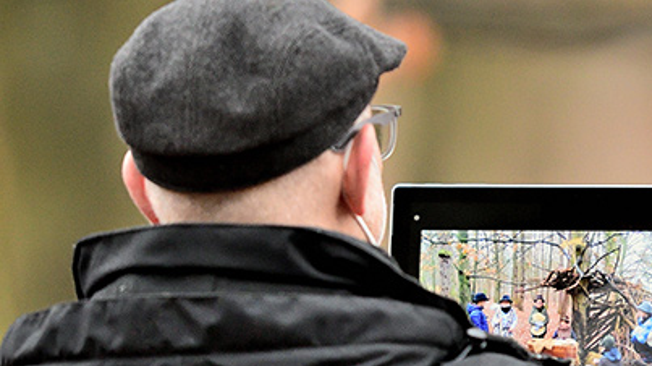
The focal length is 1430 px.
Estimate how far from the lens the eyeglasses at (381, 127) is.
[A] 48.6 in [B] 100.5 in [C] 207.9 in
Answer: A
